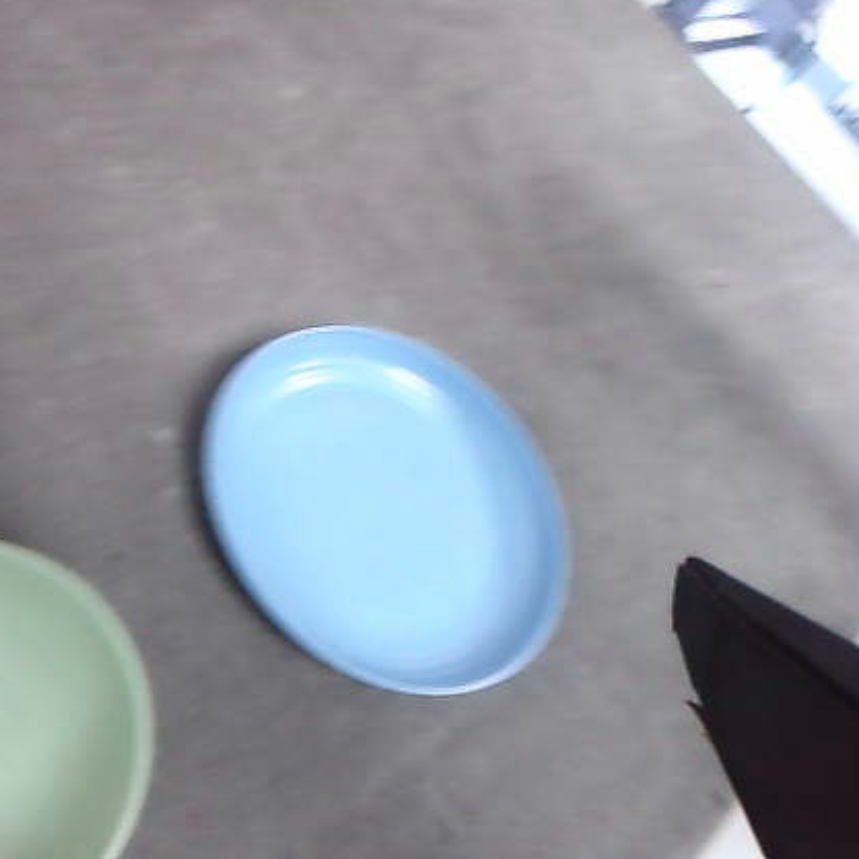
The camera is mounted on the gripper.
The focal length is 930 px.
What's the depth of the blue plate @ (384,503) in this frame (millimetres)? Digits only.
491
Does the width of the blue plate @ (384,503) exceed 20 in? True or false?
false
